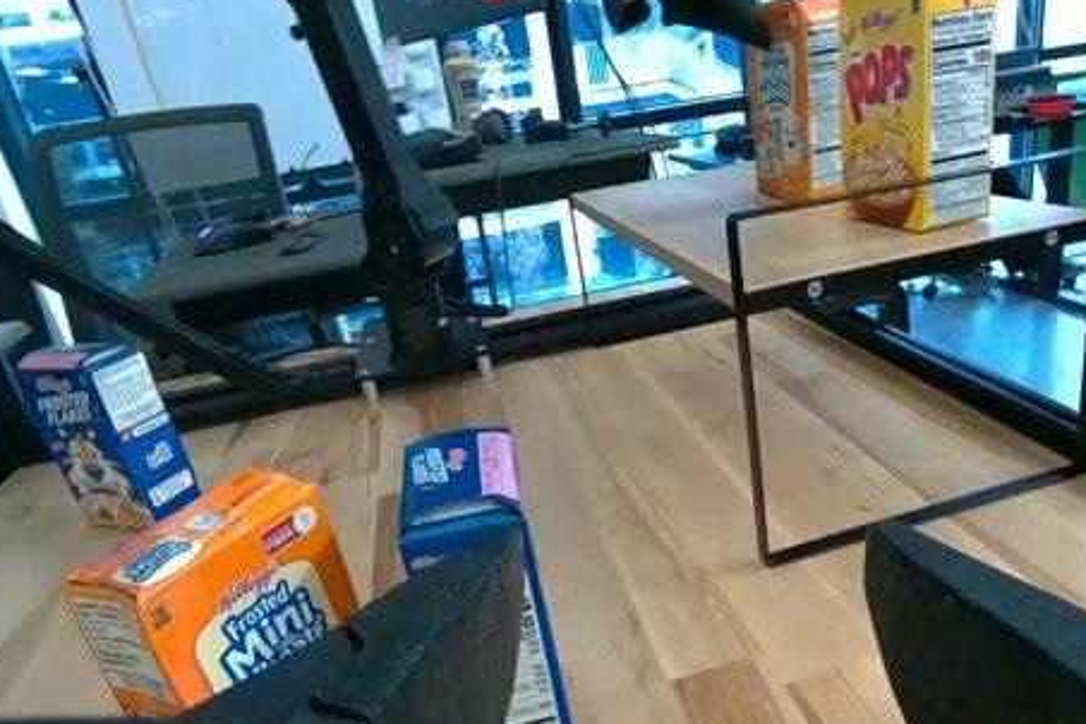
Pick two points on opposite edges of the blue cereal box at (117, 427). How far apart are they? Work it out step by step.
Actual size ≈ 8.4 cm
Endpoints: (54, 454), (165, 407)
Size in the image = √((165 − 54)² + (454 − 407)²) = 121 px
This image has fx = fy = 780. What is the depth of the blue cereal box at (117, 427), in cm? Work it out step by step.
Distance = focal length × actual size / size in the image = 780 × 8.4 / 121 = 54.1 cm
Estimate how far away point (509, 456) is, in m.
0.285
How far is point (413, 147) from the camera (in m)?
1.198
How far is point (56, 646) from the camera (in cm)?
42.6
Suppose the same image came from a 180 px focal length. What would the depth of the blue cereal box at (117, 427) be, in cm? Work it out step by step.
Distance = focal length × actual size / size in the image = 180 × 8.4 / 121 = 12.5 cm
